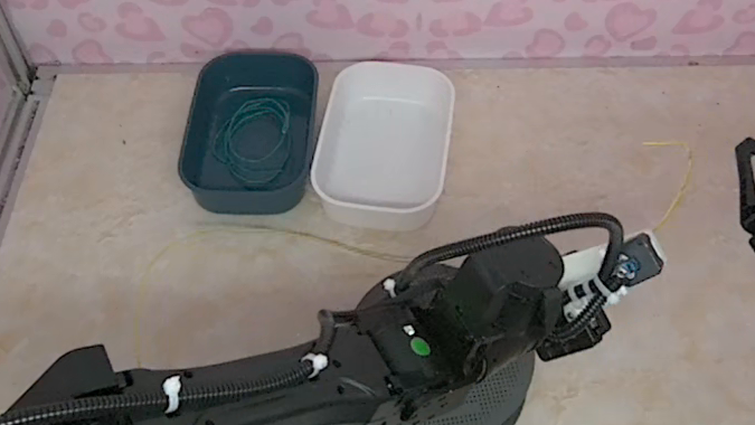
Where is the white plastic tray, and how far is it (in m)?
(384, 141), 1.160 m
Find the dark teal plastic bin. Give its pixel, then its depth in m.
(249, 142), 1.163 m
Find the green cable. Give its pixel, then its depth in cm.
(257, 173), 109.3 cm
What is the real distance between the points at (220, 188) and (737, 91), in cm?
74.6
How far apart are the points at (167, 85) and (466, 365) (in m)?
0.757
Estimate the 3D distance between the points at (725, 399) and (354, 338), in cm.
54.0
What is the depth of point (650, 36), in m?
1.234
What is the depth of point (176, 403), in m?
0.473
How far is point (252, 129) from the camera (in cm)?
116.0
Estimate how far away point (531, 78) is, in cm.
122.1
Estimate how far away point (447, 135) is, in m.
1.069
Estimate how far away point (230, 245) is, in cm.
103.4
